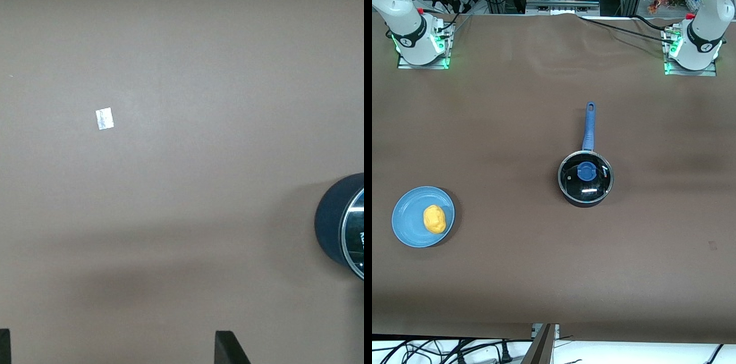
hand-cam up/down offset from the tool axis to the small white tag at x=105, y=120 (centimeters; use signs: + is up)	16.3
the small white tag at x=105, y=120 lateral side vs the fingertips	left
